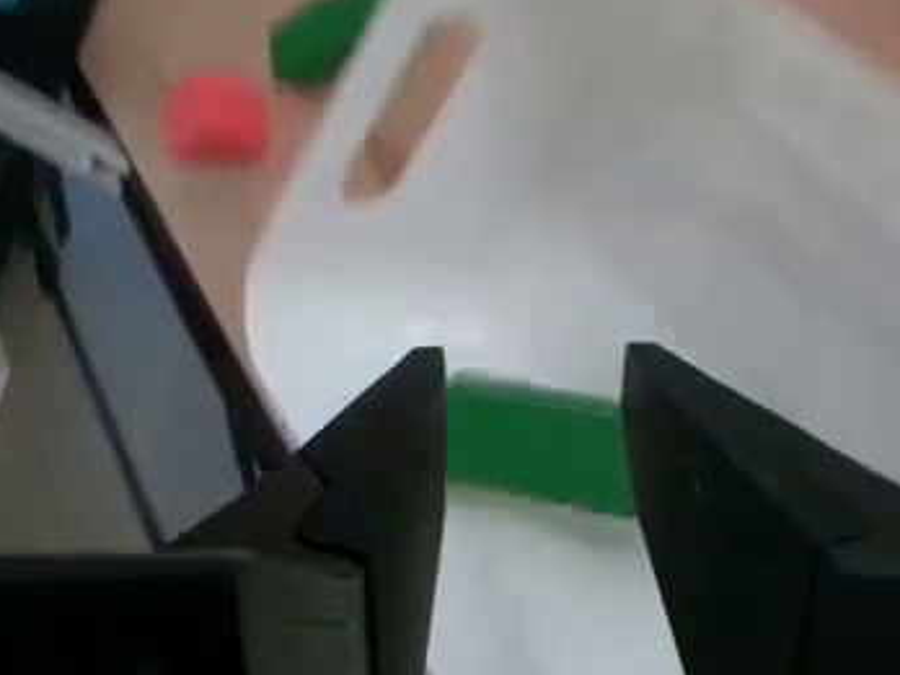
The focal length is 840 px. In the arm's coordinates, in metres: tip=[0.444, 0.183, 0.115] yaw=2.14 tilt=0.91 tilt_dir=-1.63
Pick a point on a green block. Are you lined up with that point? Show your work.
Green block: pixel (541, 446)
Spot straight below the gripper: (876, 361)
Offset right in the picture ≈ -0.077 m
Offset up in the picture ≈ -0.023 m
Picture right, in the arm's axes = (cos(yaw), sin(yaw)) = (cos(2.14), sin(2.14)) = (-0.539, 0.842)
Picture up, in the arm's axes = (-sin(yaw), cos(yaw)) = (-0.842, -0.539)
Move = offset right * picture right + offset up * picture up = -0.077 * (-0.539, 0.842) + (-0.023) * (-0.842, -0.539) = (0.061, -0.052) m
Target = tip + move = (0.444, 0.183) + (0.061, -0.052) = (0.505, 0.131) m
Distance to move = sqrt(0.061^2 + (-0.052)^2) = 0.080 m
Lined up (within 0.02 m)? 0.080 >= 0.02, so no
